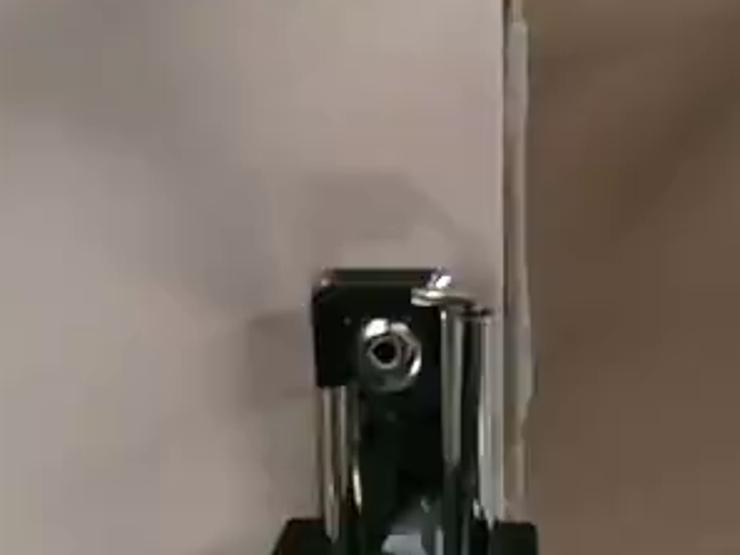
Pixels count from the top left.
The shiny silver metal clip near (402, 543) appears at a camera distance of 14.5 centimetres.
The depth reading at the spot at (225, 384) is 16.0 centimetres.
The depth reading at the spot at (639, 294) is 50.1 centimetres.
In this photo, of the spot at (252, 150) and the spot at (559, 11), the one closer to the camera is the spot at (252, 150).
